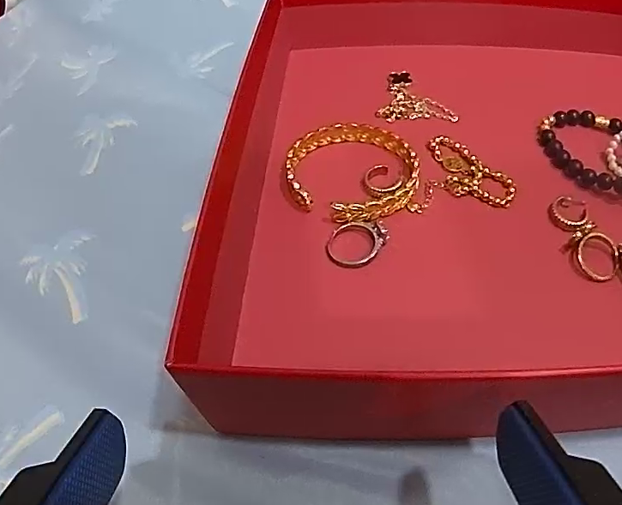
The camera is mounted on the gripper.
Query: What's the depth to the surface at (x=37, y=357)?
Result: approximately 188 mm
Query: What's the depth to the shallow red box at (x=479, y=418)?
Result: approximately 140 mm
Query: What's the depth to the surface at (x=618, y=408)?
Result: approximately 132 mm
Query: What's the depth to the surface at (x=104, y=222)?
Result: approximately 232 mm
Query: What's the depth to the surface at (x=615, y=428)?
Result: approximately 148 mm
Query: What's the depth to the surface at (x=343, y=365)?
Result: approximately 175 mm
